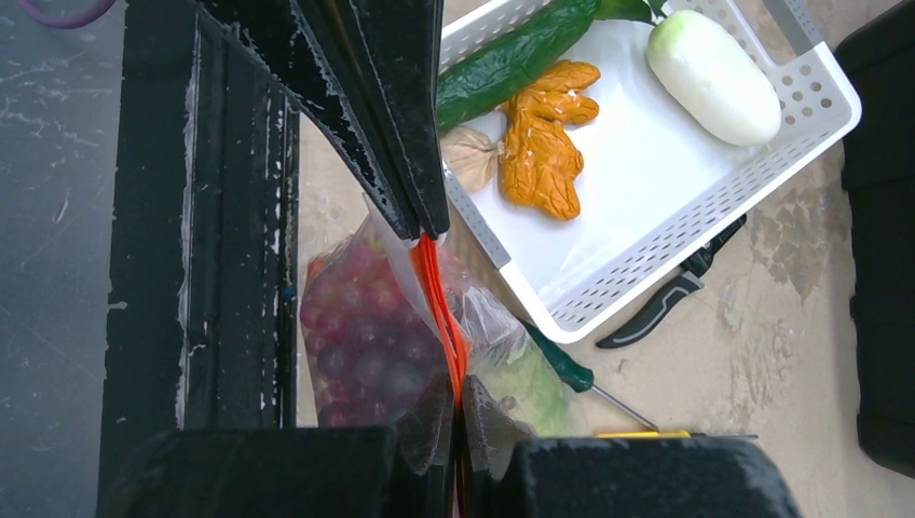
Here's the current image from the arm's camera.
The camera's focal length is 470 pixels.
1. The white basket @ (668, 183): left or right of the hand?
right
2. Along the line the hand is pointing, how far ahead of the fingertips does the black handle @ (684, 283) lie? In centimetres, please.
approx. 19 centimetres
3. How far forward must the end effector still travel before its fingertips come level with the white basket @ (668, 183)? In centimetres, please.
approx. 25 centimetres
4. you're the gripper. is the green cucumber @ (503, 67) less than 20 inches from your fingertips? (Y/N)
Y
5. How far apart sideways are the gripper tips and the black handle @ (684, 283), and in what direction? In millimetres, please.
186 millimetres right
